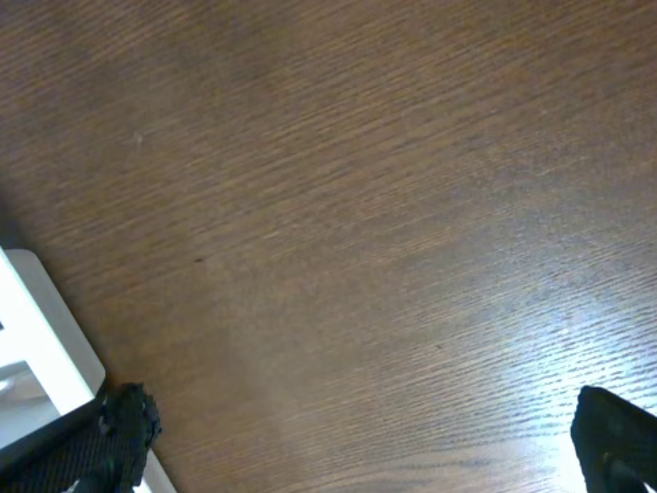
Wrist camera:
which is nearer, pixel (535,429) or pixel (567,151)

pixel (567,151)

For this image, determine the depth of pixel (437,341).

It's about 9 inches away.

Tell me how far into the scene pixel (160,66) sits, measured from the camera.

It's roughly 8 inches from the lens.

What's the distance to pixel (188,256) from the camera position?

Roughly 9 inches.

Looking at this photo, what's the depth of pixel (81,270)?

About 10 inches.

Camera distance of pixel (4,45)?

About 9 inches.

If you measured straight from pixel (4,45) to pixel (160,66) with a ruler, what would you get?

Straight line: 3 inches.

